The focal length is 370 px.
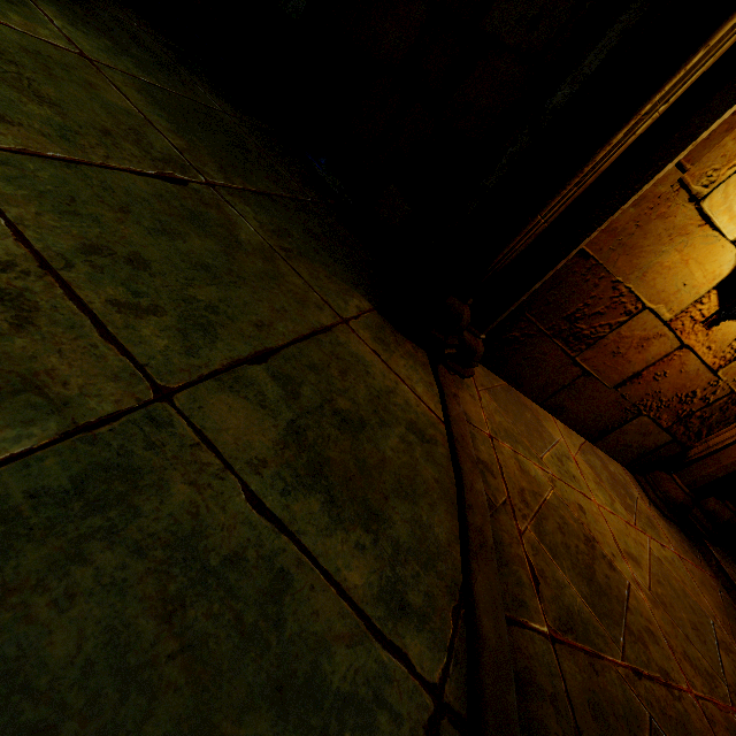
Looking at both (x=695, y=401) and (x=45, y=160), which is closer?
(x=45, y=160)

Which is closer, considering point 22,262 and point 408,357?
point 22,262

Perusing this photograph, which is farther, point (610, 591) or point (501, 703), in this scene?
point (610, 591)

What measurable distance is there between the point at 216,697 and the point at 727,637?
365 cm

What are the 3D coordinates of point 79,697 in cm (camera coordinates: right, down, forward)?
(-48, 55, 61)

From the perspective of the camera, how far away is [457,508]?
5.13 ft

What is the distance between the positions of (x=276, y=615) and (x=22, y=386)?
0.80m

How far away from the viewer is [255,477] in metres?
1.07

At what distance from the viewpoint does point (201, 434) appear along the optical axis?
1059mm

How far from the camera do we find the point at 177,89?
9.27 ft

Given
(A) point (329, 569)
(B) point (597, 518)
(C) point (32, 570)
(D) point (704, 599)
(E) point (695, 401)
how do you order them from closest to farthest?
1. (C) point (32, 570)
2. (A) point (329, 569)
3. (B) point (597, 518)
4. (D) point (704, 599)
5. (E) point (695, 401)

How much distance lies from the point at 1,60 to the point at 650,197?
354 cm

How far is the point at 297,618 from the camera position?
896 millimetres

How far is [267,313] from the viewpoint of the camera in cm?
164

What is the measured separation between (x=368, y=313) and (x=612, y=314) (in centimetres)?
197

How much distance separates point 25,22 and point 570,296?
3.75 metres

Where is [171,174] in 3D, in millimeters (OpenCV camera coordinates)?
(-1025, -1013, 1924)

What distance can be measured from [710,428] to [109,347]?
4.73 m

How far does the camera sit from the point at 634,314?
2848 millimetres

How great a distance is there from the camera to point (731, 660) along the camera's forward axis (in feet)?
7.91

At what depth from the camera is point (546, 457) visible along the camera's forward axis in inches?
108

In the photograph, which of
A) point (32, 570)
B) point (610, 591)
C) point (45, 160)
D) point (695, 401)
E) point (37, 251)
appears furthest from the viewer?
point (695, 401)

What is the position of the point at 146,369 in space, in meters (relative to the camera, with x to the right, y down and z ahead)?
(-0.65, 0.01, 1.08)
